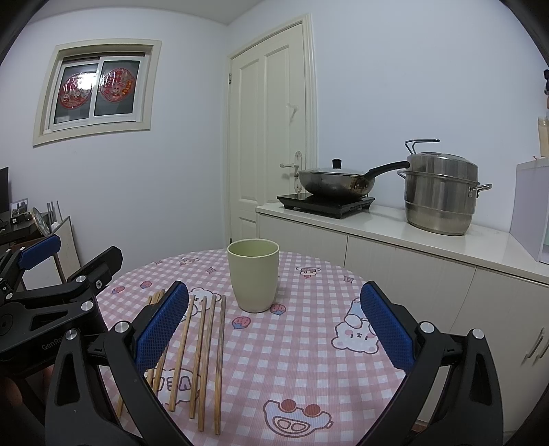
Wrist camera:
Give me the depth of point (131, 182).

Approximately 1.30 meters.

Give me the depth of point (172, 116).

Approximately 1.39 meters.

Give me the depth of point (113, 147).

Approximately 1.14 meters.

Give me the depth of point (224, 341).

Approximately 0.25 meters.

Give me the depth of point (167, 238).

Approximately 1.59 meters.

